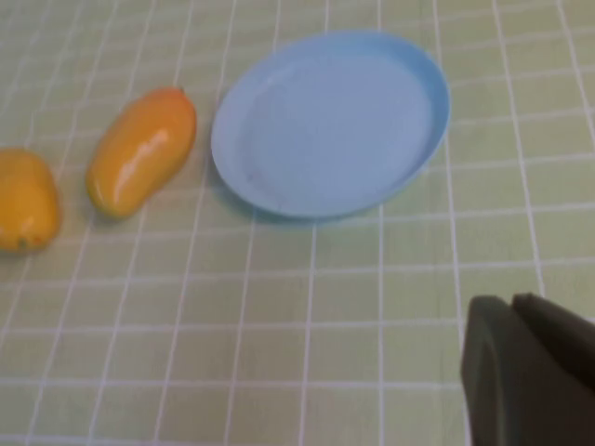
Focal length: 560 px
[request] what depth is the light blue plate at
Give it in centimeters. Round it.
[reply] approx. 43 centimeters
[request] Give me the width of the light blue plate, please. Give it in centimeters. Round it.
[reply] approx. 18 centimeters
